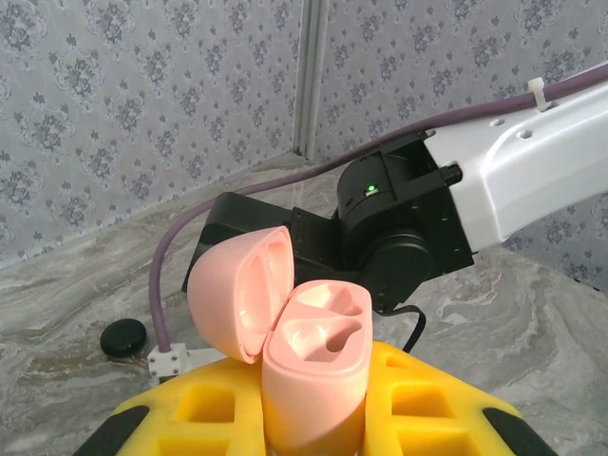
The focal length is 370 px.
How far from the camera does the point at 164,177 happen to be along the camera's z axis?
68.9 cm

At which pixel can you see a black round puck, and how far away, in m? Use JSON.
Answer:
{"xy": [123, 337], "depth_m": 0.425}

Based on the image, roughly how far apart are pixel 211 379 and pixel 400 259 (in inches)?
5.35

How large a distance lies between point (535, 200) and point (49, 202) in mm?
600

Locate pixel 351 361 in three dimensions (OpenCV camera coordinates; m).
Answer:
(0.009, 0.023, 0.065)

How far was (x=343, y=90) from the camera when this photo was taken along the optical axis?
0.85 metres

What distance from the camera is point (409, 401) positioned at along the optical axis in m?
0.07

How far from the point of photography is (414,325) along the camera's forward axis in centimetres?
50.6

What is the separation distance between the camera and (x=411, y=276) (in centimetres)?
19.4

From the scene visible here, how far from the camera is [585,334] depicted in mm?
519

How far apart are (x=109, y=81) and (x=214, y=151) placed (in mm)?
252

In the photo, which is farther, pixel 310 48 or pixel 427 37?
pixel 310 48

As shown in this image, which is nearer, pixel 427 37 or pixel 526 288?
pixel 526 288

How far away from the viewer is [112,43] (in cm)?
52.1

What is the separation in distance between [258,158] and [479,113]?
0.72m

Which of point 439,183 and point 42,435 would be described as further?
point 42,435

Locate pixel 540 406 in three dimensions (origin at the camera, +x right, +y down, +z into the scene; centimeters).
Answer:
(27.4, 20.5, 42.4)

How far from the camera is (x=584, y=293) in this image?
59.2 cm
